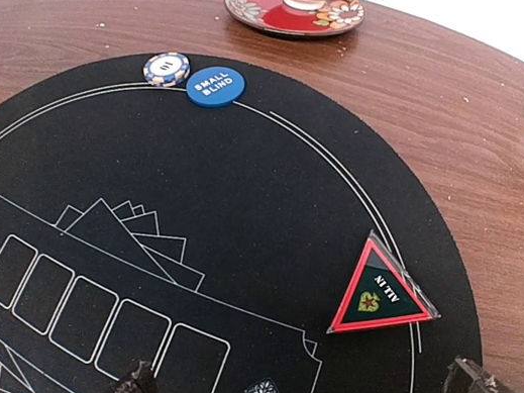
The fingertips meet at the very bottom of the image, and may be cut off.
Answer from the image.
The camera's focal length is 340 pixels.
In this image, the blue round disc near (x=215, y=86) sits on the gripper's left.
The camera sees the blue round disc near (x=215, y=86) at a depth of 26.4 cm.
To bring the jaws onto the blue round disc near (x=215, y=86) vertically in the wrist view, the gripper should travel 7.0 cm up.
